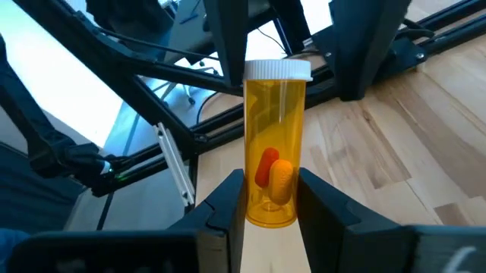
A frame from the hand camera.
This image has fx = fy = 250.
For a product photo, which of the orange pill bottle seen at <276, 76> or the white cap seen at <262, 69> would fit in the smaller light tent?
The white cap.

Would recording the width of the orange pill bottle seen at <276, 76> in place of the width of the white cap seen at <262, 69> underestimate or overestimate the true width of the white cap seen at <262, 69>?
Overestimate.

